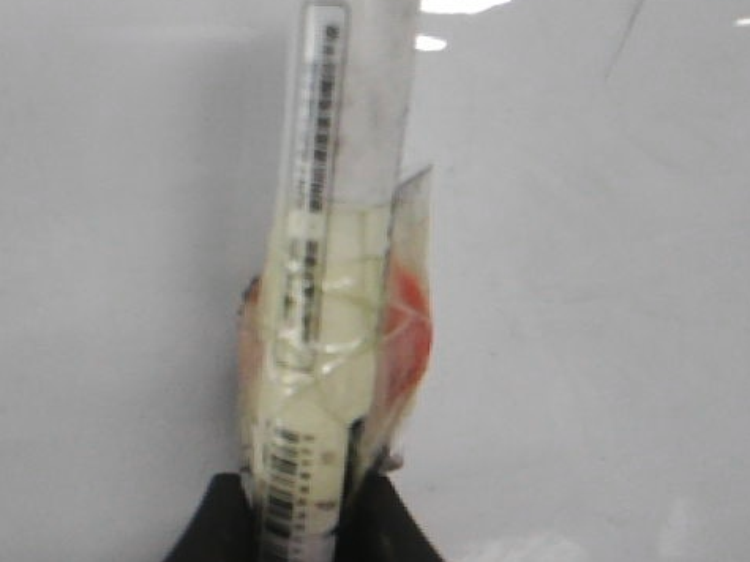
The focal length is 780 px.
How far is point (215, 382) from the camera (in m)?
0.146
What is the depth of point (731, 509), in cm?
17.2
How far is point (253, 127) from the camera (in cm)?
13.3
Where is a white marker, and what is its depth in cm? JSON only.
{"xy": [324, 272], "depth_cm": 9.3}
